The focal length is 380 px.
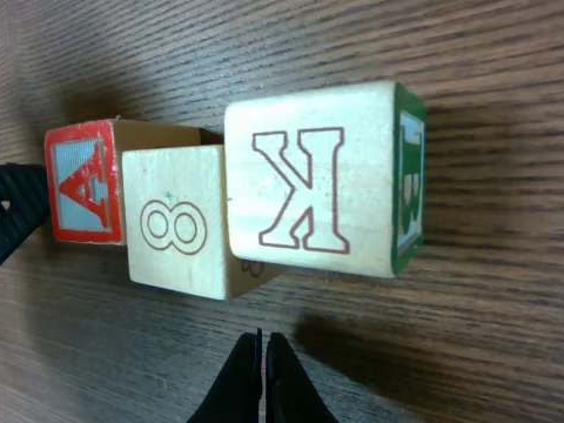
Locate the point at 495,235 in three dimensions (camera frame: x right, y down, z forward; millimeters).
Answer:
(41, 5, 76)

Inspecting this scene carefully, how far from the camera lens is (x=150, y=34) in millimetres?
114

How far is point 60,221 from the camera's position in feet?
0.32

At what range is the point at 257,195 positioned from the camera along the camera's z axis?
2.61 inches

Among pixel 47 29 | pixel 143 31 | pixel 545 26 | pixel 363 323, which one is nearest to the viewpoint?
pixel 545 26

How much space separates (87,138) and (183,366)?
3.10 inches

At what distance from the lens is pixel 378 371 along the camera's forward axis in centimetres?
9.1

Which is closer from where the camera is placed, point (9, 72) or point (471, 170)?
point (471, 170)

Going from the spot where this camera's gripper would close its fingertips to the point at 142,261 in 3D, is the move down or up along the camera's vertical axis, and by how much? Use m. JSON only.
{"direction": "up", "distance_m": 0.023}

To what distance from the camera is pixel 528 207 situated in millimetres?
73

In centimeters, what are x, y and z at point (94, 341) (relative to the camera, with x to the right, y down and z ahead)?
(-7.5, 5.2, 14.8)

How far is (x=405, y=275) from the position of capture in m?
0.09

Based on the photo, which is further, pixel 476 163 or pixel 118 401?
pixel 118 401

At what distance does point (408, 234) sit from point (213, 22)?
7.7 centimetres

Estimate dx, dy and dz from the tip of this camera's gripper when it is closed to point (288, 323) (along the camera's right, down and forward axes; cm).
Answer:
(0.7, -0.5, 0.7)

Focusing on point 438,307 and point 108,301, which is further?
point 108,301

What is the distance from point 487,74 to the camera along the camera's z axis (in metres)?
0.07

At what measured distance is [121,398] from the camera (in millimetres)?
144

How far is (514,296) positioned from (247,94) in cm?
7.6

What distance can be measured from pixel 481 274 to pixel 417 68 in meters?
0.04

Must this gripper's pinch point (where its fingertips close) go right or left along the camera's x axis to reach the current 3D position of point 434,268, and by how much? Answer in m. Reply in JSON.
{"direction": "right", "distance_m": 0.037}

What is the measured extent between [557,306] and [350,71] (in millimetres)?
62

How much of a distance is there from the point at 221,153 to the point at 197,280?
0.03 m

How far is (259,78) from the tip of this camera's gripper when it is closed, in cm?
6.9

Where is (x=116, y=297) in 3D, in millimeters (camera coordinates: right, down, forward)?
(-61, 32, 138)

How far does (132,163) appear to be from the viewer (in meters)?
0.08

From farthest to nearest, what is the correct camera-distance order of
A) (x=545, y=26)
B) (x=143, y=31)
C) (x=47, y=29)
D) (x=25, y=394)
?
(x=25, y=394)
(x=47, y=29)
(x=143, y=31)
(x=545, y=26)
